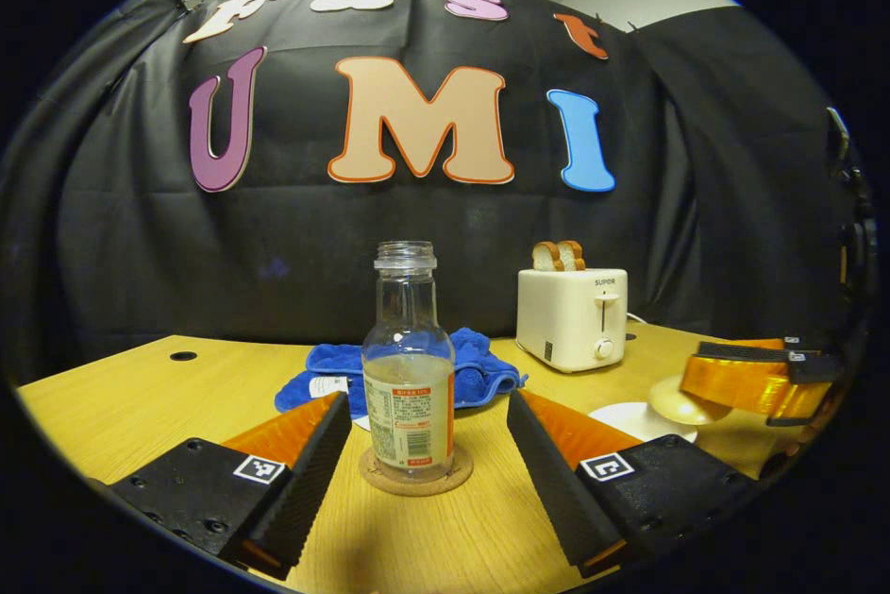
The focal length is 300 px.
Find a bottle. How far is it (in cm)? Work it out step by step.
Position in the image: (405, 347)
Endpoints: (362, 362), (453, 362)
Size in the image = 453 - 362 = 91 px
Physical size ≈ 5.2 cm
Distance from the camera = focal length · physical size / size in the image = 300 · 5.2 / 91 = 17.1 cm
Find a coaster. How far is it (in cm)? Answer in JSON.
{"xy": [434, 487], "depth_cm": 15.3}
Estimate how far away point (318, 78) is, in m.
0.458
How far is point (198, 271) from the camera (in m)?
0.463
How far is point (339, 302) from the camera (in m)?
0.508
